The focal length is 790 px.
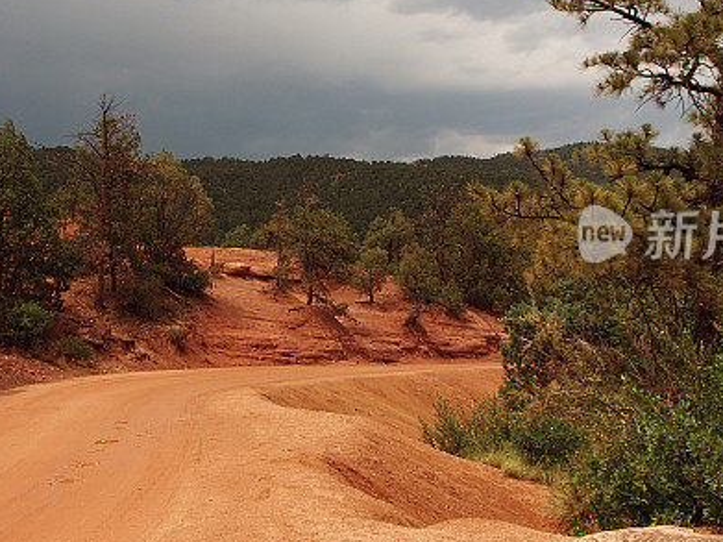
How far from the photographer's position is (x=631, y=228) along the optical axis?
1010 cm

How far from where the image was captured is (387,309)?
45494 millimetres

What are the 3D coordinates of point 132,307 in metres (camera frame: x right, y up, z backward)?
(-9.94, -1.61, -32.98)

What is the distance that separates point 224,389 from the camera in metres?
18.8

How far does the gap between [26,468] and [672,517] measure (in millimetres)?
7189

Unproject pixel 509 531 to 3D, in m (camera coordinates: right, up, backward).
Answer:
(1.38, -2.51, -8.04)

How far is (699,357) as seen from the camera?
10.9 m

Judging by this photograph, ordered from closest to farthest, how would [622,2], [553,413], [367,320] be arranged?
1. [622,2]
2. [553,413]
3. [367,320]

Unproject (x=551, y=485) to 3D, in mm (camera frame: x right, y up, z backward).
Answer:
(2670, -3082, -12052)

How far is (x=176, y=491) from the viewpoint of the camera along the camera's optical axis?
337 inches

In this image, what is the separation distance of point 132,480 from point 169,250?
28.3 meters

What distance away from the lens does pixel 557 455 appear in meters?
13.4

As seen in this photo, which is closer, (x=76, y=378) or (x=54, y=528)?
(x=54, y=528)

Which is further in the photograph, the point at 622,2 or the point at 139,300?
the point at 139,300

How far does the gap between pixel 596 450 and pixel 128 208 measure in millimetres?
27720

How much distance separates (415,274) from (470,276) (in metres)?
4.10

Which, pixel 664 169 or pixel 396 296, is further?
pixel 396 296

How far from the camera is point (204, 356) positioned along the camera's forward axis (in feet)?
109

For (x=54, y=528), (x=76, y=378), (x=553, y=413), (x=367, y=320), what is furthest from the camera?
(x=367, y=320)

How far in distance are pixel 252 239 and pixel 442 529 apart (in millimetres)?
58292

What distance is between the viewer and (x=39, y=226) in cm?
2848

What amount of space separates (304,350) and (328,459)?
1011 inches

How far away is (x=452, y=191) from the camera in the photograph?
60008mm
